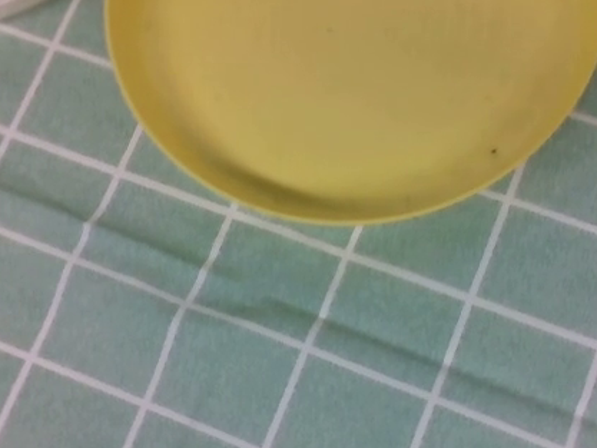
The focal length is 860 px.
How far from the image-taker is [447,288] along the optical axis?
0.322 metres

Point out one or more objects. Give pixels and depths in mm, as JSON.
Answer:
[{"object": "yellow plate", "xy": [361, 55], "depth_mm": 350}]

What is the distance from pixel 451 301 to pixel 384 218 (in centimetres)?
4.3

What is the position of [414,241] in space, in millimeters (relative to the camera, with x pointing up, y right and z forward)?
(-7, 44, 328)

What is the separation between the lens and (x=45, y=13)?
0.376 metres

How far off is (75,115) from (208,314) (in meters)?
0.102

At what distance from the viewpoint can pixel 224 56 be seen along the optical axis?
1.172 ft

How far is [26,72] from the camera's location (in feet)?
1.213

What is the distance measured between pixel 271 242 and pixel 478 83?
10.2 centimetres

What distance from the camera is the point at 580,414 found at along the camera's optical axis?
30.4cm

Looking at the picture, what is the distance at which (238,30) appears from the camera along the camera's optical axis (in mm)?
360

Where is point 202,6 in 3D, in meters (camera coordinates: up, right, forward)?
(0.089, -0.039, 0.364)

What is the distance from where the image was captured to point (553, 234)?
1.059 feet

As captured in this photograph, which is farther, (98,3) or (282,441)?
(98,3)

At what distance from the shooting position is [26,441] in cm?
32.7

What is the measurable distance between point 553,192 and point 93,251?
0.179 m
